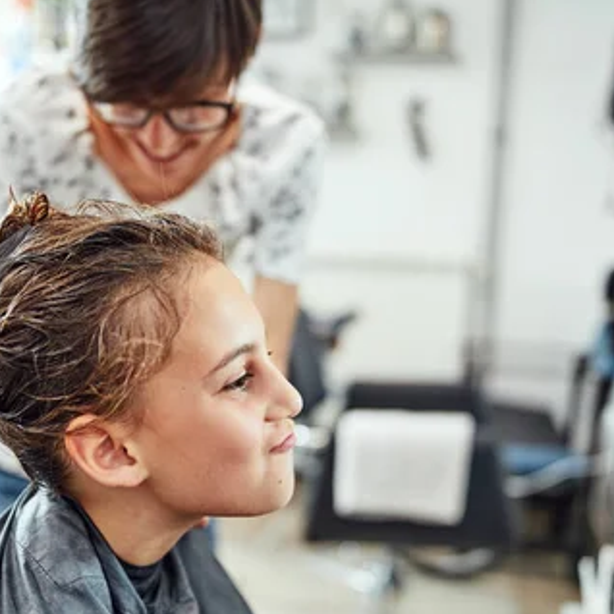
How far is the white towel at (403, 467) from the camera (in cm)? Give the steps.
Edge pixels: (333, 467), (470, 467)
True span ≈ 33.5 cm
Span in the image = 470 − 333 = 137 px
Focal length ≈ 920 px
Depth = focal length × true span ÷ span in the image = 920 × 33.5 ÷ 137 = 225.0 cm
